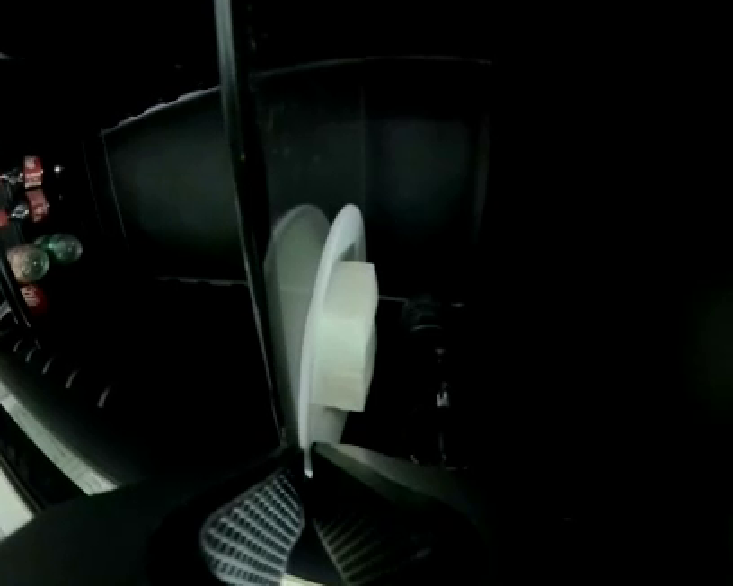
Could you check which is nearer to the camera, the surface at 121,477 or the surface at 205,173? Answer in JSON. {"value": "surface at 121,477"}
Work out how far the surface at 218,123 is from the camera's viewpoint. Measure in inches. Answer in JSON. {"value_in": 11.1}
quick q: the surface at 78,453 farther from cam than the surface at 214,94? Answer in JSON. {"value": false}
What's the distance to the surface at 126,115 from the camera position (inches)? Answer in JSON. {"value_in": 10.6}
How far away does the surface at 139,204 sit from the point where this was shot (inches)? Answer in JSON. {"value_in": 12.8}
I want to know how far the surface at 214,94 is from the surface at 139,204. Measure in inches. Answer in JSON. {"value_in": 8.2}
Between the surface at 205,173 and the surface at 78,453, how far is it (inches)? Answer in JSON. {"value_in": 13.8}
